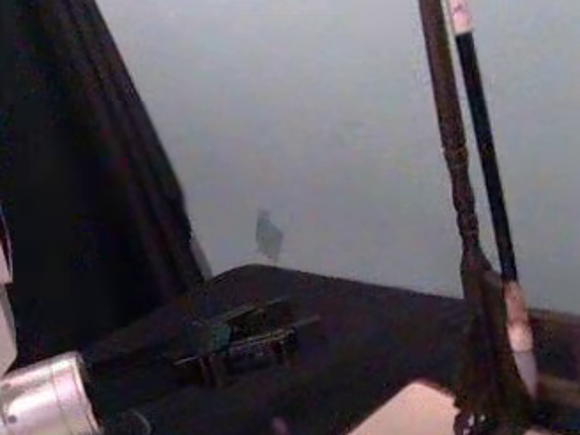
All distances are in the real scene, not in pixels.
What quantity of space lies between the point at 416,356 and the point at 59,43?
686 mm

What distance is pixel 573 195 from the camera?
0.56m

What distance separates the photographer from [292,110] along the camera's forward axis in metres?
0.78

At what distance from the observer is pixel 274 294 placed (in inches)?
33.50

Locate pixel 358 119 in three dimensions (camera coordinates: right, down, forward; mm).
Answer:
(65, -94, 706)

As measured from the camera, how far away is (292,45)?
735 mm

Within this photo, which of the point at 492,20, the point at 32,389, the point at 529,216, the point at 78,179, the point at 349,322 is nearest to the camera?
the point at 32,389

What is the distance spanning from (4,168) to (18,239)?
9.9 centimetres

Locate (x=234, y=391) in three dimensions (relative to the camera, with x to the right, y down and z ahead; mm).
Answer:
(-53, 165, 646)

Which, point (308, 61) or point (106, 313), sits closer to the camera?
point (308, 61)

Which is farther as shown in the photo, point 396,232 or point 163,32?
point 163,32

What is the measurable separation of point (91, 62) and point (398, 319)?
0.60 m

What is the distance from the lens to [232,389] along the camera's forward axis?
650 millimetres

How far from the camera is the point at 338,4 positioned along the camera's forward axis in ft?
2.18

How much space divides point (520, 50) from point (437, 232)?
199 mm

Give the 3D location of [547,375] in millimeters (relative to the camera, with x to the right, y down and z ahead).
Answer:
(154, 95, 421)

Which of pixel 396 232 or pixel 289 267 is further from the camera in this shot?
pixel 289 267

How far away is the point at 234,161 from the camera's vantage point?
918 millimetres

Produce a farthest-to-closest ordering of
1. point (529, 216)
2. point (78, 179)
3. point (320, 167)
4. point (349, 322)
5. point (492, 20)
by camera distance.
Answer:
1. point (78, 179)
2. point (320, 167)
3. point (349, 322)
4. point (529, 216)
5. point (492, 20)

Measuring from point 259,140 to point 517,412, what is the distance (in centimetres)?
48.9

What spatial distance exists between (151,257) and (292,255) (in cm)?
26.6

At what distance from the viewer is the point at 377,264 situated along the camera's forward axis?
30.61 inches

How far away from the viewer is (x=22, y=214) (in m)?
0.96
